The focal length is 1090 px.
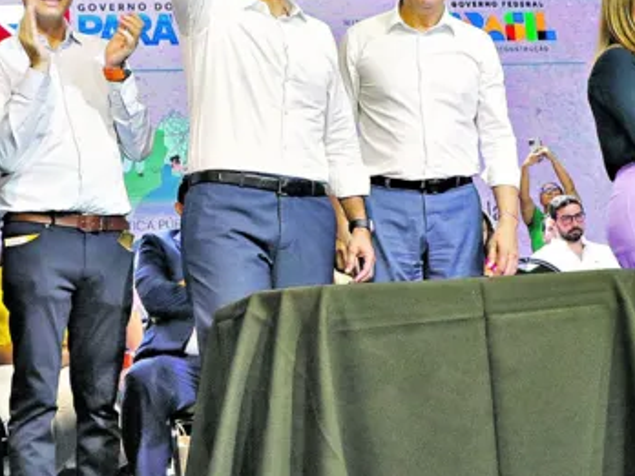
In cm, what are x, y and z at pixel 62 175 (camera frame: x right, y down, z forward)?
(-64, -15, 270)

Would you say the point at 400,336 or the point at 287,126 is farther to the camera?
the point at 287,126

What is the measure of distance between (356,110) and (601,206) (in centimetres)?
497

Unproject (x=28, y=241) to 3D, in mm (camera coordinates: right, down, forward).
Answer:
(-714, 11, 2655)

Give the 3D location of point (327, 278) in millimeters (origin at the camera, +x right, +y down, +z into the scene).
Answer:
(22, 98, 2737)

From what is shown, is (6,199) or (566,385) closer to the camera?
(566,385)

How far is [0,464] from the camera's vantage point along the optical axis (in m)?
4.32

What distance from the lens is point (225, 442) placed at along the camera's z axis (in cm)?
168

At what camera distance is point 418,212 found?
2970 mm

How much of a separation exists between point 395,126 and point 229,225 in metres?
0.68

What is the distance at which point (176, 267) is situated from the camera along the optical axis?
401cm

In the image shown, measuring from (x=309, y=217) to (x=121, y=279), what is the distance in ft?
1.66

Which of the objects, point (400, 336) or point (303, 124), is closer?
point (400, 336)

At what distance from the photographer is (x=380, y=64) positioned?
10.1 feet

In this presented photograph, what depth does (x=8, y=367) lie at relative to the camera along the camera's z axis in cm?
425

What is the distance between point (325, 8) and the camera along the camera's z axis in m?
7.58

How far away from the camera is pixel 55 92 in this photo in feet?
8.85

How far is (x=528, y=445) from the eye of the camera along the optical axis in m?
1.76

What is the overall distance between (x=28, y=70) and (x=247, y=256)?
2.33 ft

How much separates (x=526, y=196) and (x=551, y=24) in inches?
68.0

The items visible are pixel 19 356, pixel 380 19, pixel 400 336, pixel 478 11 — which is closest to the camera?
pixel 400 336

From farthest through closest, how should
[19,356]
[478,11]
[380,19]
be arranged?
[478,11] > [380,19] > [19,356]

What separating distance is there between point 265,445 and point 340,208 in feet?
4.53
